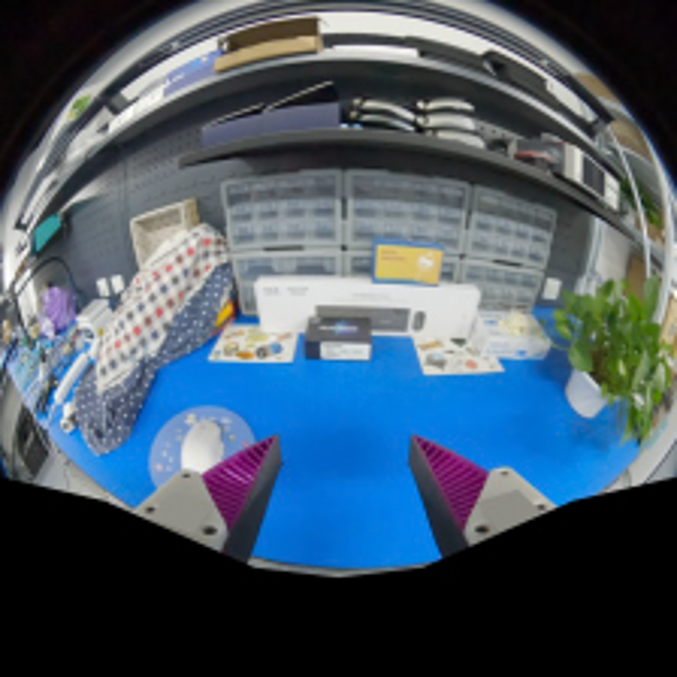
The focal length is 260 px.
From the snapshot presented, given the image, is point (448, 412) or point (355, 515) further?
point (448, 412)

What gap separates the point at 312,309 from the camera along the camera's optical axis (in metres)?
0.613

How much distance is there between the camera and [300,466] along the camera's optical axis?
0.373m

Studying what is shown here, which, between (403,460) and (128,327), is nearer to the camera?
(403,460)

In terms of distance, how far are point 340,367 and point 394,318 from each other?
0.576 ft

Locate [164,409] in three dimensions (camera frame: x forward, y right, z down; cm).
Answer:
(44.7, -36.3, 15.0)

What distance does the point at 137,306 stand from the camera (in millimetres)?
474

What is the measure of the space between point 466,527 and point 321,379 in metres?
0.475

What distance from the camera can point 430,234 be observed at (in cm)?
55.0

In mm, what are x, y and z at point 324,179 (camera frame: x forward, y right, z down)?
(492, -30, -336)

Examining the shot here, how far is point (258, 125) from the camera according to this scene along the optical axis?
0.361 metres

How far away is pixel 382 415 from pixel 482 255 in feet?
1.491

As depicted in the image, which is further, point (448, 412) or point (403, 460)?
point (448, 412)

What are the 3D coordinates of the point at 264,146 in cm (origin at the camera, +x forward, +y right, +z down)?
(35.1, -12.8, -32.7)

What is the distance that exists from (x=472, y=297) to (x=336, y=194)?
0.389 m

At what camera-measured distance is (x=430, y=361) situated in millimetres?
570

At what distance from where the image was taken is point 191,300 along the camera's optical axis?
565 mm

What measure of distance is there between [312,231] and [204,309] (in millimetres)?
321

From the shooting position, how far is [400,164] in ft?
1.904

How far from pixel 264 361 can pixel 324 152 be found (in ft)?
1.817

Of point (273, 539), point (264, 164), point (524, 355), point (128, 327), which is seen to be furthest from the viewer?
point (264, 164)

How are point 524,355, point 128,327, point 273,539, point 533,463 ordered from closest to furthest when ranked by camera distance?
point 273,539 → point 533,463 → point 128,327 → point 524,355

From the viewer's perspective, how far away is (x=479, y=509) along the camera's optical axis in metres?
0.070
